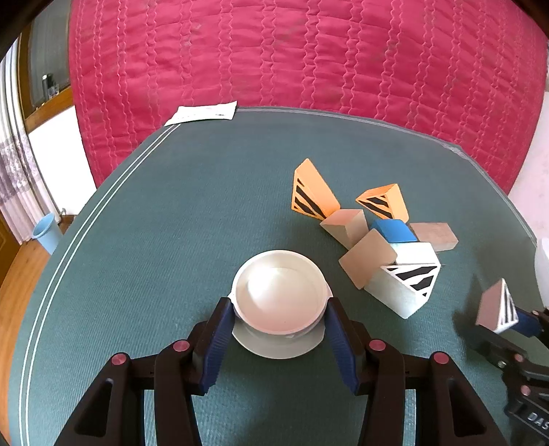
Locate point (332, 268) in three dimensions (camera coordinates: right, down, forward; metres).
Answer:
(0.045, 0.034, 0.165)

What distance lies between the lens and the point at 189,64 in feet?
1.401

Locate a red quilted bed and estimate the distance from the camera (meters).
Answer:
[280, 53], 0.421 meters

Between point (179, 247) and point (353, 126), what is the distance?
15.80 inches

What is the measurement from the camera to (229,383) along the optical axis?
0.102 meters

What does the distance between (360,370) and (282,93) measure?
561 mm

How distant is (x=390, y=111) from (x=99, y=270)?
0.668m

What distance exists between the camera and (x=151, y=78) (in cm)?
43.8

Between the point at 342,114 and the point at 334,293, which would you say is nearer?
the point at 334,293

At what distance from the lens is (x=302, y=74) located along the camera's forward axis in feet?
1.488

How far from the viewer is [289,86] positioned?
1.550ft

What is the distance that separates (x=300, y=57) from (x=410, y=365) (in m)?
0.578

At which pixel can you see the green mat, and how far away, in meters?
(171, 213), 0.206 meters

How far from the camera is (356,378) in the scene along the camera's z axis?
0.060 metres

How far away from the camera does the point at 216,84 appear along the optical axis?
467mm

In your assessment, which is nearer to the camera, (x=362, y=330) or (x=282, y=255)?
(x=362, y=330)

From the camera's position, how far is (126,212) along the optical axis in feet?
0.681

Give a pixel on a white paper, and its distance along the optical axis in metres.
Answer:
(203,113), 0.427 metres

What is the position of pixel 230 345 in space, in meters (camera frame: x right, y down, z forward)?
(-0.027, 0.073, 0.120)

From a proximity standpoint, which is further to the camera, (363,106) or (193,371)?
(363,106)
